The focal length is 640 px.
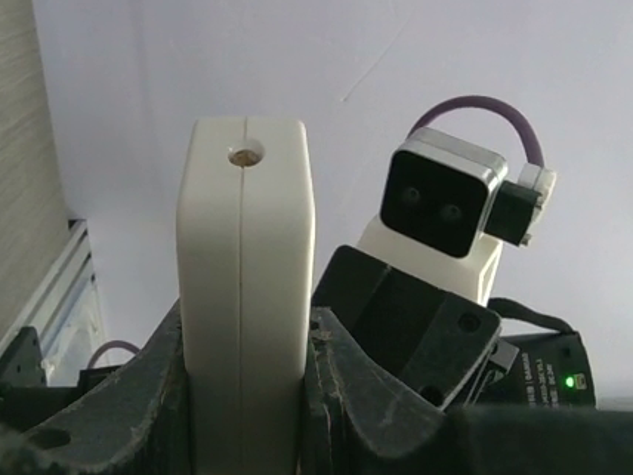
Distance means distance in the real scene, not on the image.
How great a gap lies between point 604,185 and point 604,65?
139mm

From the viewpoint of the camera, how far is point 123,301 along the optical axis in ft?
2.541

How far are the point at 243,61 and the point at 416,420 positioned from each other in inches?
24.78

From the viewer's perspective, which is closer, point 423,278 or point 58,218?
point 423,278

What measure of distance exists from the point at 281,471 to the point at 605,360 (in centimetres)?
85.6

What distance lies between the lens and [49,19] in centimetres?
62.2

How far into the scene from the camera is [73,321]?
2.227ft

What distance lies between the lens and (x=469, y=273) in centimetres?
27.3

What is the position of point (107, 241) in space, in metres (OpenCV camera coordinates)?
(-0.248, 0.005, 0.739)

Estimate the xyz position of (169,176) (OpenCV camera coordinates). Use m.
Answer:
(-0.167, -0.069, 0.714)

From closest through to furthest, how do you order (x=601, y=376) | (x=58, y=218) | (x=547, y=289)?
(x=58, y=218), (x=547, y=289), (x=601, y=376)

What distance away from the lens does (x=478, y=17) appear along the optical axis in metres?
0.676

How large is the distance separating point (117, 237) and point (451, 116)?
406 mm

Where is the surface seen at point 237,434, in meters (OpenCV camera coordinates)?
(-0.014, 0.034, 0.109)

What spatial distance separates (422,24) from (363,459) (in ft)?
2.174

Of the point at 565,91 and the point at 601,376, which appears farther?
the point at 601,376

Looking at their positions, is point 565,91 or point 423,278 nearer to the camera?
point 423,278

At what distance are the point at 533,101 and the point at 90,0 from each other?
481mm

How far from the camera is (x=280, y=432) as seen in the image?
10.9 centimetres

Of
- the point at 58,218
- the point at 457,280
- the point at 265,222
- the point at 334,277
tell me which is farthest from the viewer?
the point at 58,218

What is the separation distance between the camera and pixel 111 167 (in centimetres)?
70.2

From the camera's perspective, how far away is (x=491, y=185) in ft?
0.830

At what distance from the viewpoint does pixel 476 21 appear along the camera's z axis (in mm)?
678
